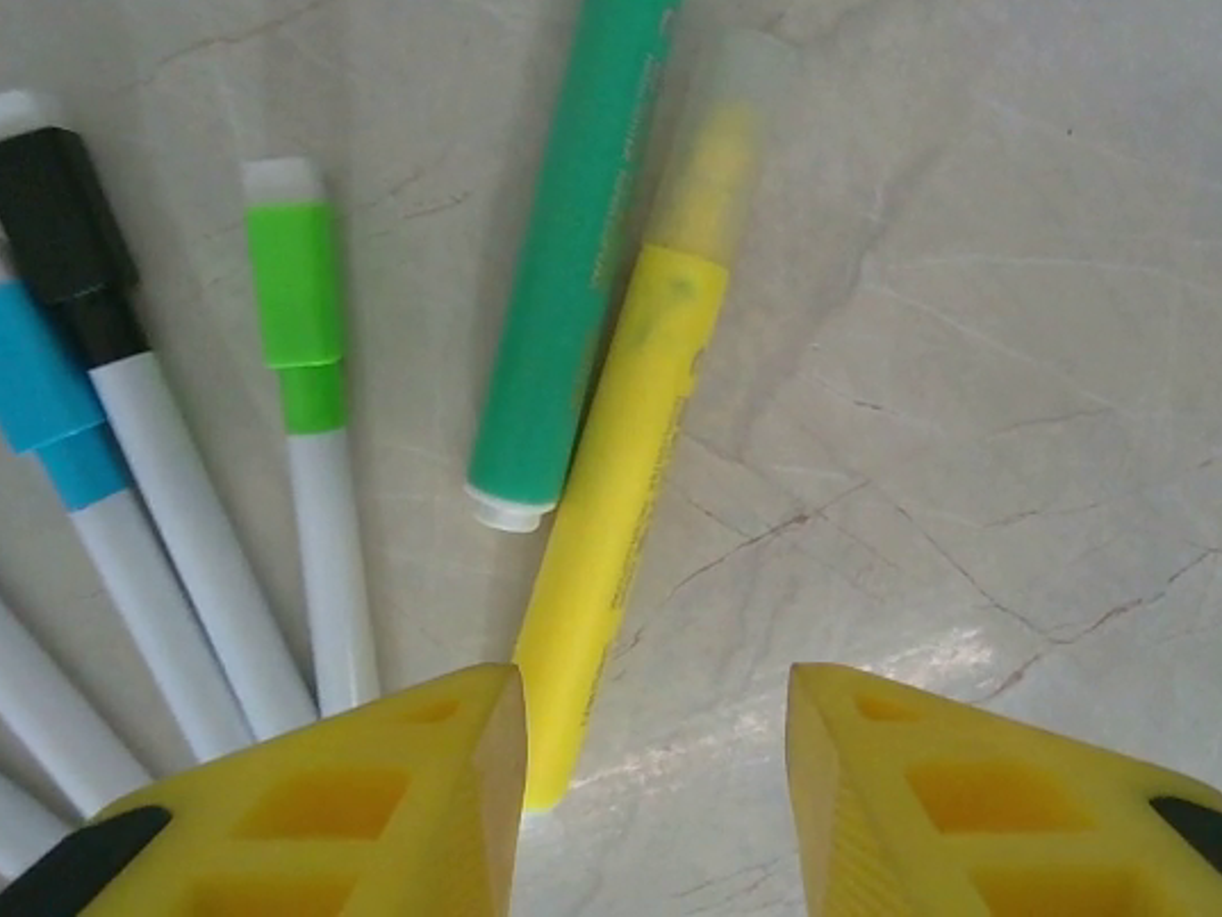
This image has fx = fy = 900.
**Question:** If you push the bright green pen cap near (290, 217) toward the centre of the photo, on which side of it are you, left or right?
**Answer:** left

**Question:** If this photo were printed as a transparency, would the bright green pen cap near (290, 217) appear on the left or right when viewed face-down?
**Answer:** right

